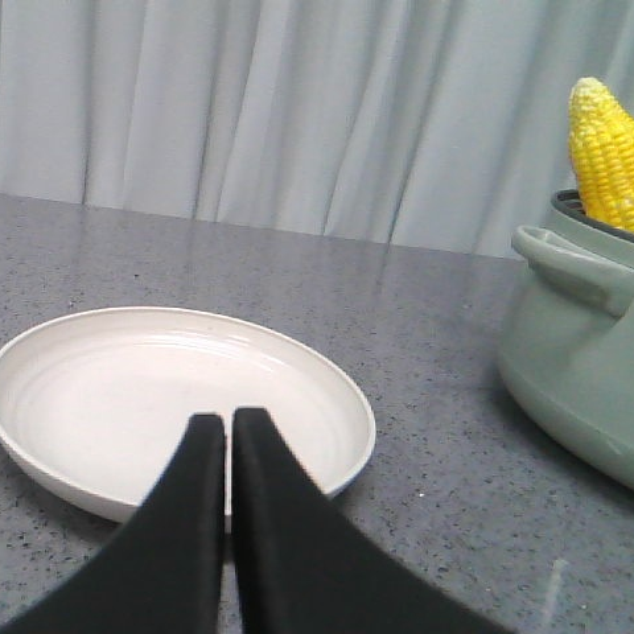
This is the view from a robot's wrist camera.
If the camera image were accidentally flipped horizontally twice, which side of the gripper would the corn be on, left or right? Answer: right
If someone looks at a mirrored copy of this photo, which side, left or right, should they search for the corn? Answer: left
